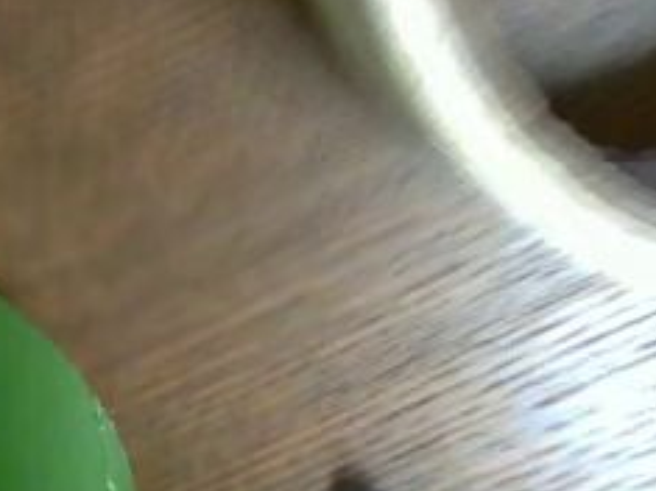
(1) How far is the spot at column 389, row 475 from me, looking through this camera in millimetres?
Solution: 121
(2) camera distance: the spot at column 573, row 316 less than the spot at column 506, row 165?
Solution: no
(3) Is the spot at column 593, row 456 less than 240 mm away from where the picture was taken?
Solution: yes
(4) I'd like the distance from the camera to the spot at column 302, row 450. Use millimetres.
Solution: 116
